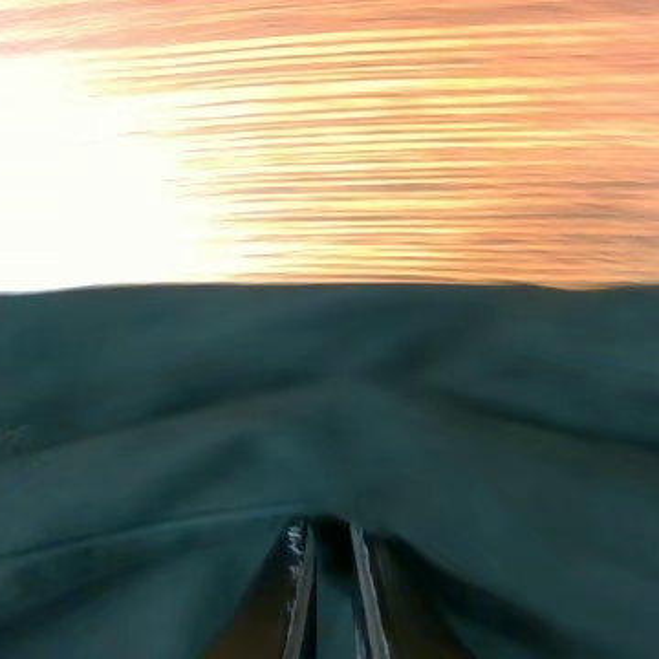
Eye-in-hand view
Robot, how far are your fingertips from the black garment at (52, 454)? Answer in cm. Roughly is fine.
9
